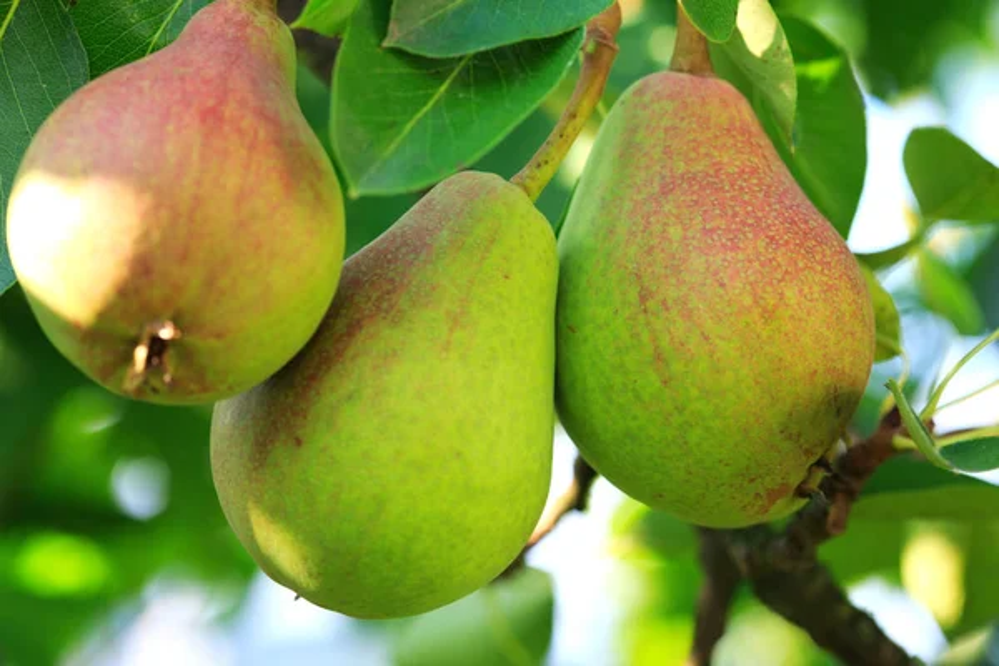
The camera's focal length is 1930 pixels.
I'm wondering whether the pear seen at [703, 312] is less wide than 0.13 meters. Yep
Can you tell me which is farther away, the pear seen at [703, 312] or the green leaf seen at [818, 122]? The green leaf sits farther back.
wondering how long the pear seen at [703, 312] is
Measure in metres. I'd say 0.092 meters.
